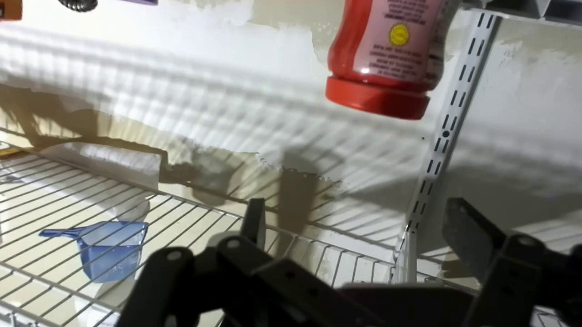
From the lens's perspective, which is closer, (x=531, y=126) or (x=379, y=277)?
(x=531, y=126)

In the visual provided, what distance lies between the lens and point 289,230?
1.860 feet

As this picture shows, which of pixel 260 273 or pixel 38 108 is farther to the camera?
pixel 38 108

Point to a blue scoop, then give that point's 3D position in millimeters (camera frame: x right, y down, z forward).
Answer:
(113, 249), at (-241, 112, 447)

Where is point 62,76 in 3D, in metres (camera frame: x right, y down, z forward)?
(-0.434, -0.170, 0.629)

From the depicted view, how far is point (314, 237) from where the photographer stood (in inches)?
21.91

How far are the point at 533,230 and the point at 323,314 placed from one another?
0.51 metres

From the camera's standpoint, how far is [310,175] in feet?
1.75

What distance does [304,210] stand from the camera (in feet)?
1.80

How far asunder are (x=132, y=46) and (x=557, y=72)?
24.56 inches

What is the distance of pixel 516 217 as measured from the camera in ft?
1.52

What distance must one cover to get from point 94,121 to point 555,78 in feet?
2.41

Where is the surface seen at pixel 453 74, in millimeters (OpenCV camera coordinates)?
(207, -118, 431)

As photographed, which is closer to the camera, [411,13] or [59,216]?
[411,13]

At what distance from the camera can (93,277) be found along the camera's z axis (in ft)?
1.39

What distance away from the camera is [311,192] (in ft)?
1.77

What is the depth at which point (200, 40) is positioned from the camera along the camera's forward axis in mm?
533

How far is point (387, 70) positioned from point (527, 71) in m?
0.34

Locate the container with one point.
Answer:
(386, 54)
